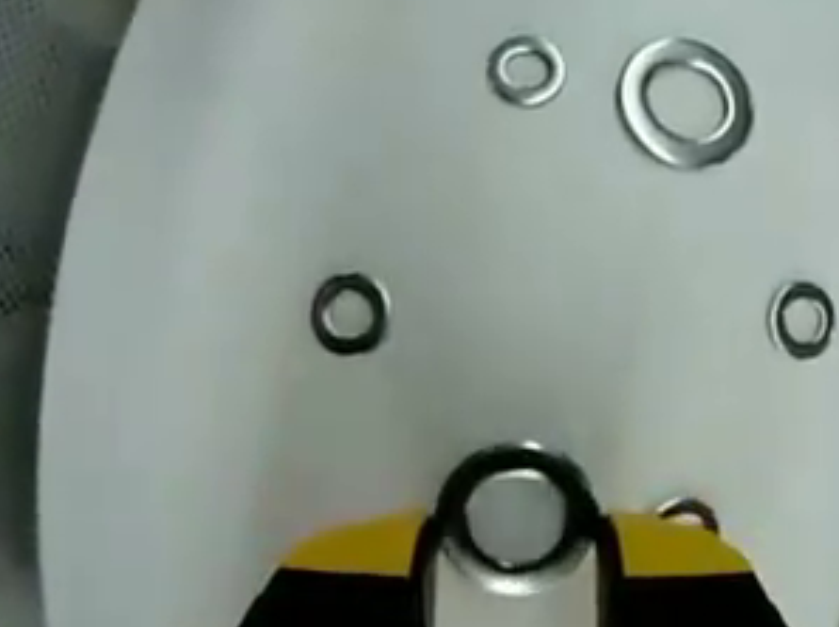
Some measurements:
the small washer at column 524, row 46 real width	1.9 cm.
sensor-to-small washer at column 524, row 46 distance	14.8 cm.
